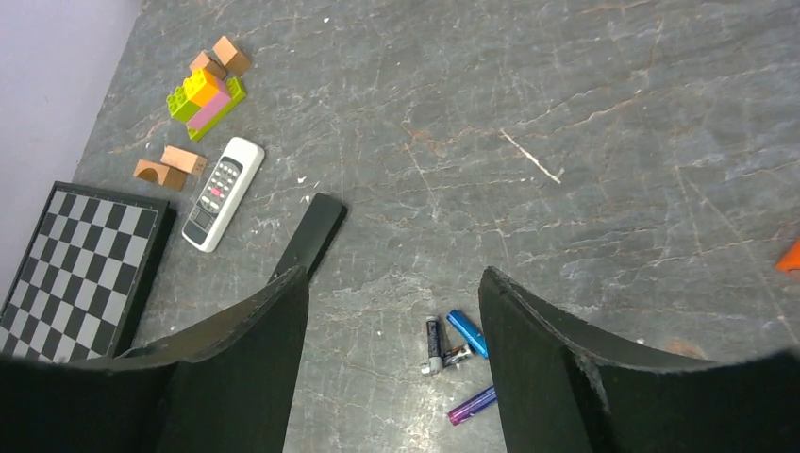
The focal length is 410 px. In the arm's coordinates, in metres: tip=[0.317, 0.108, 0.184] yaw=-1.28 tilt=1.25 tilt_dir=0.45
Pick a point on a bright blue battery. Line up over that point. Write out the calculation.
Bright blue battery: pixel (462, 325)
Going straight down, the gripper lands at: (503, 319)
Error right in the picture: about -0.028 m
Error up in the picture: about -0.004 m
Picture right, in the arm's axes = (cos(yaw), sin(yaw)) = (cos(-1.28), sin(-1.28)) = (0.287, -0.958)
Picture up, in the arm's axes = (-sin(yaw), cos(yaw)) = (0.958, 0.287)
Move = error right * picture right + error up * picture up = -0.028 * (0.287, -0.958) + (-0.004) * (0.958, 0.287) = (-0.012, 0.026) m
Target = tip + move = (0.317, 0.108) + (-0.012, 0.026) = (0.305, 0.134) m
Distance to move = sqrt((-0.012)^2 + 0.026^2) = 0.029 m
Lined up before the move (within 0.02 m)? 0.029 >= 0.02, so no
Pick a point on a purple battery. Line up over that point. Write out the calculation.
Purple battery: pixel (484, 398)
Going straight down, the gripper lands at: (503, 319)
Error right in the picture: about -0.016 m
Error up in the picture: about -0.054 m
Picture right, in the arm's axes = (cos(yaw), sin(yaw)) = (cos(-1.28), sin(-1.28)) = (0.287, -0.958)
Picture up, in the arm's axes = (-sin(yaw), cos(yaw)) = (0.958, 0.287)
Move = error right * picture right + error up * picture up = -0.016 * (0.287, -0.958) + (-0.054) * (0.958, 0.287) = (-0.056, 0.000) m
Target = tip + move = (0.317, 0.108) + (-0.056, 0.000) = (0.261, 0.108) m
Distance to move = sqrt((-0.056)^2 + 0.000^2) = 0.056 m
Lined up before the move (within 0.02 m)? 0.056 >= 0.02, so no
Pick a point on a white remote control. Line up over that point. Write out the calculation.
White remote control: pixel (215, 207)
Going straight down, the gripper lands at: (503, 319)
Error right in the picture: about -0.304 m
Error up in the picture: about 0.136 m
Picture right, in the arm's axes = (cos(yaw), sin(yaw)) = (cos(-1.28), sin(-1.28)) = (0.287, -0.958)
Picture up, in the arm's axes = (-sin(yaw), cos(yaw)) = (0.958, 0.287)
Move = error right * picture right + error up * picture up = -0.304 * (0.287, -0.958) + 0.136 * (0.958, 0.287) = (0.043, 0.330) m
Target = tip + move = (0.317, 0.108) + (0.043, 0.330) = (0.360, 0.438) m
Distance to move = sqrt(0.043^2 + 0.330^2) = 0.333 m
Lined up before the move (within 0.02 m)? 0.333 >= 0.02, so no
